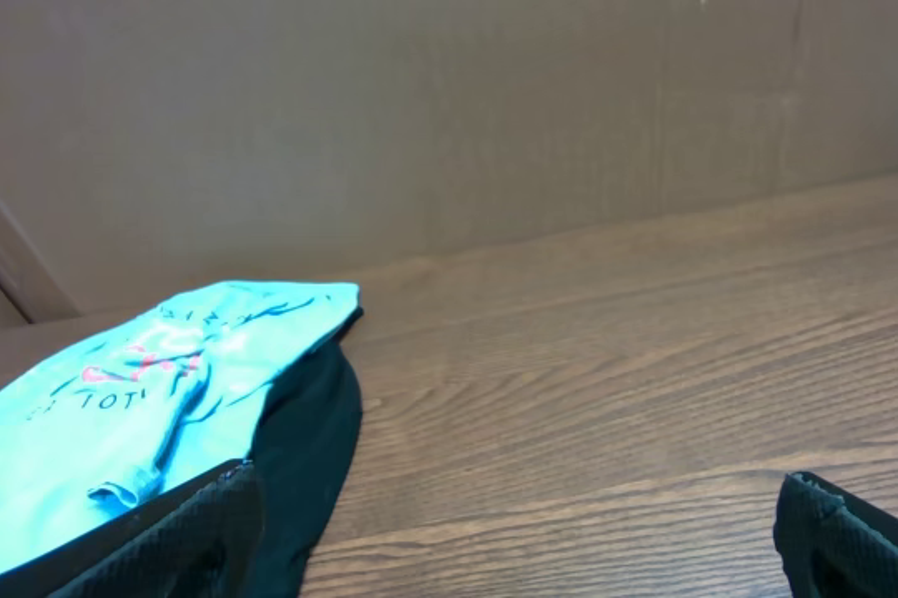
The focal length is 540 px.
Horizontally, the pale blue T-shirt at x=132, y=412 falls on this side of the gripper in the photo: left
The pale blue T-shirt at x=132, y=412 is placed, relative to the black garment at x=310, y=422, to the left in this shot.
